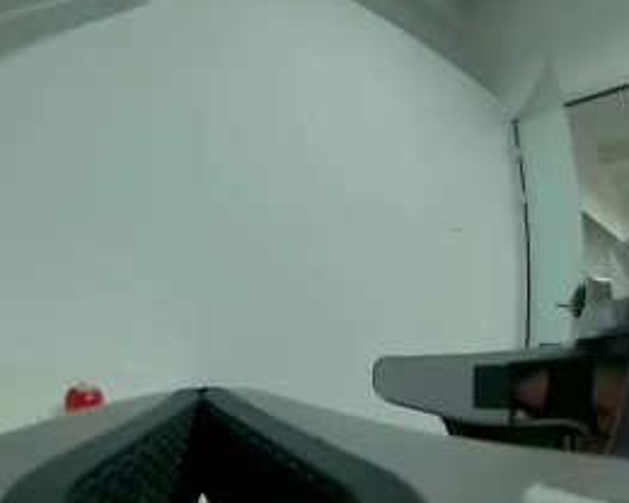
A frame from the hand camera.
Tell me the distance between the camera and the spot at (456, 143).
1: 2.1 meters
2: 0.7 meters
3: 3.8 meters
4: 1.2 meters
1: 2.1 meters
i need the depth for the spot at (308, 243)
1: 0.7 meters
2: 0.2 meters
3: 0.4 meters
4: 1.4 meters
4: 1.4 meters
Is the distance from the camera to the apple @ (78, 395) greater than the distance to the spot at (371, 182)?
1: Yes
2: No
2: No
